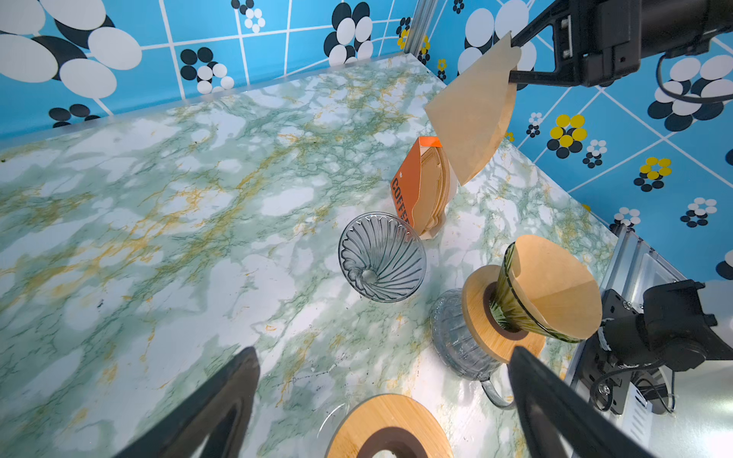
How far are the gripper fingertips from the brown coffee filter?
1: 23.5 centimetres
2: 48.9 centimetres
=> 1
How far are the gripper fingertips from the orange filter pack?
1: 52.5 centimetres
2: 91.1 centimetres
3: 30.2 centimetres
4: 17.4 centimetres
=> 3
